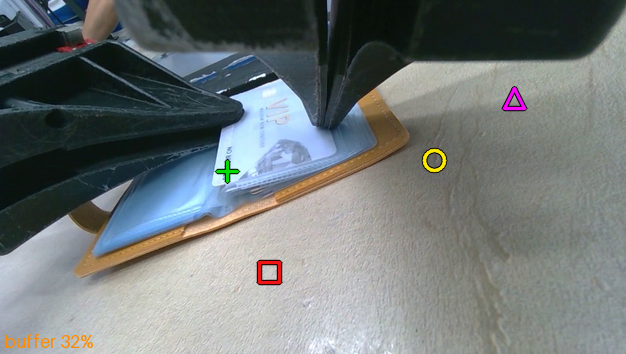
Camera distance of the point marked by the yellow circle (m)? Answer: 0.108 m
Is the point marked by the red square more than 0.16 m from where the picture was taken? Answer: Nope
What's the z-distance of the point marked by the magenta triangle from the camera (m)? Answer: 0.114 m
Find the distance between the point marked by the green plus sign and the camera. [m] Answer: 0.141 m
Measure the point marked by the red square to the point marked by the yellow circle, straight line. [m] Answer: 0.067 m
